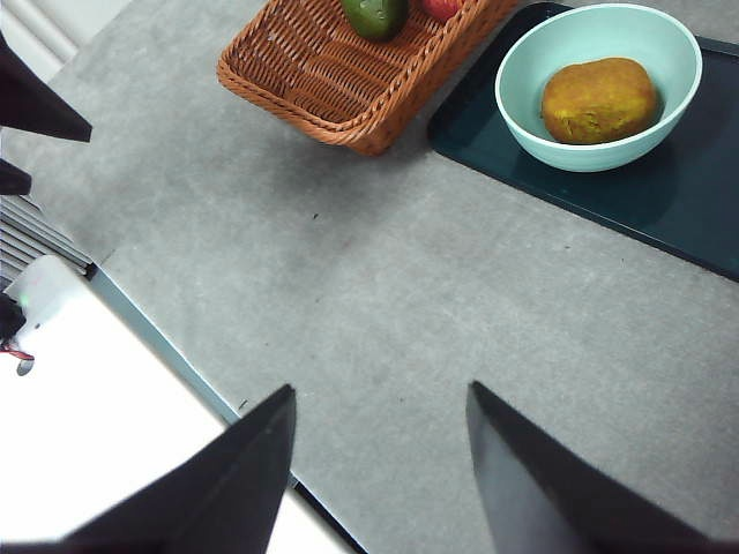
- What move in the plane normal to the approach direction makes the tool tip face the teal bowl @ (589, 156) head-on? No need to be exact. Answer in a sentence.
- The move is 13 centimetres right and 3 centimetres up.
- To get my fingers lined up with the dull orange-brown fruit, which way and how far do I move sideways? No need to be exact. Tell me briefly.
- Approximately 14 centimetres right.
- The dull orange-brown fruit — how far ahead of the fingertips along the approach axis? No need to be exact. Tell me briefly.
- Around 24 centimetres forward.
- How far does the hand have to reach forward to get level with the teal bowl? No need to be exact. Tell me briefly.
- Still 21 centimetres.
